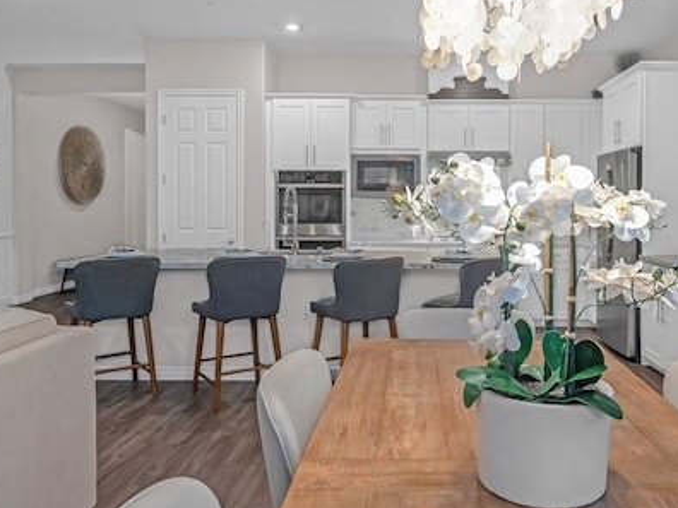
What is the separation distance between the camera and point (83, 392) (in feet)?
8.07

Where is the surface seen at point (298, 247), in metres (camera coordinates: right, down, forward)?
(-0.39, -0.07, 6.30)

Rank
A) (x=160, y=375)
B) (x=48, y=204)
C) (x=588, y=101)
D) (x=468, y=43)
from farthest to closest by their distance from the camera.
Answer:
(x=48, y=204), (x=588, y=101), (x=160, y=375), (x=468, y=43)

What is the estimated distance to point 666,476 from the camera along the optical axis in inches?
42.6

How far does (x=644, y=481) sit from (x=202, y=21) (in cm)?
540

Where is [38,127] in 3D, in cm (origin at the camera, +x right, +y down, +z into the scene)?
(-380, -163, 831)

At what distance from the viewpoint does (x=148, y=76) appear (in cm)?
628

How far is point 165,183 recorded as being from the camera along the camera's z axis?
6.23m

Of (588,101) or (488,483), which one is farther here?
(588,101)

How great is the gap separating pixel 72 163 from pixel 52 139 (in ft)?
1.55

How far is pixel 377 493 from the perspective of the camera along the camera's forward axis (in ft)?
3.54

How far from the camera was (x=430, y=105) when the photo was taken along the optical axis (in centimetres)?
627

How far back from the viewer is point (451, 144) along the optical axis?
626cm

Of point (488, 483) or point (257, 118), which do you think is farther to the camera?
point (257, 118)

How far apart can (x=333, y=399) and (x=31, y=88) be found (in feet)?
25.0

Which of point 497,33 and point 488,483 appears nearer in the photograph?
point 488,483

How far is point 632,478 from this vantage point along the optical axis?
109cm

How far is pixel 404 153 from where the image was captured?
6.32 metres

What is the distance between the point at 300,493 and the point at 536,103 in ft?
19.0

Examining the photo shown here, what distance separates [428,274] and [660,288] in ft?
10.7

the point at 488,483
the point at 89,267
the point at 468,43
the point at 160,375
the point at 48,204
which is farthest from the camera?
the point at 48,204

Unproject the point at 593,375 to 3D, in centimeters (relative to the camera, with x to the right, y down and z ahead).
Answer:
(42, 20, 97)

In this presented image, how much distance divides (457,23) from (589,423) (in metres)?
1.07
